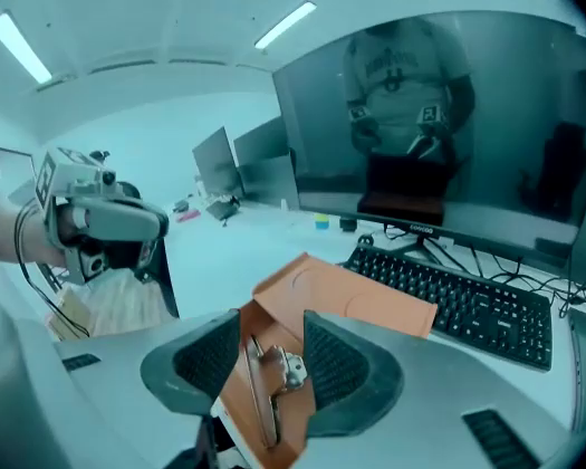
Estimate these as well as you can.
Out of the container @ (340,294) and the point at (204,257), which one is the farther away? The point at (204,257).
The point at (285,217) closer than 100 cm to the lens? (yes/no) Yes.
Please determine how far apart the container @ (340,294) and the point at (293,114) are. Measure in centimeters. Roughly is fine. 40 cm.
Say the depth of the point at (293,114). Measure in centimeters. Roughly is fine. 35 cm.
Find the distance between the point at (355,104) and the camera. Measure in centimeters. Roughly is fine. 26 cm.
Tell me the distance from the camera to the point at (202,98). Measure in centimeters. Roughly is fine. 246 cm.
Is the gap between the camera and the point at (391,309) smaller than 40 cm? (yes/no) Yes.
